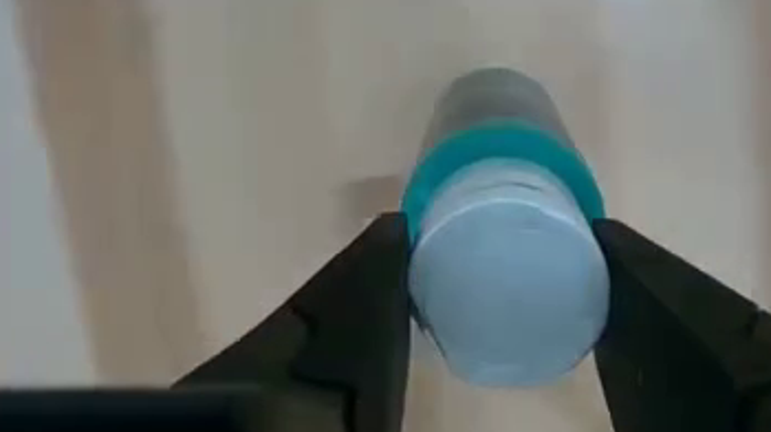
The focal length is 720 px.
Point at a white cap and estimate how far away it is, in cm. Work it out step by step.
Pixel: (509, 276)
Opposite edges: (420, 318), (592, 232)
Apparent size = √((592 − 420)² + (318 − 232)²) = 192 px
True size ≈ 2.5 cm
Depth = focal length × true size / apparent size = 720 × 2.5 / 192 = 9.4 cm
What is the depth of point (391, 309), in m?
0.08
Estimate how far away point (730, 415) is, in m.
0.06
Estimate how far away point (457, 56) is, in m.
0.22
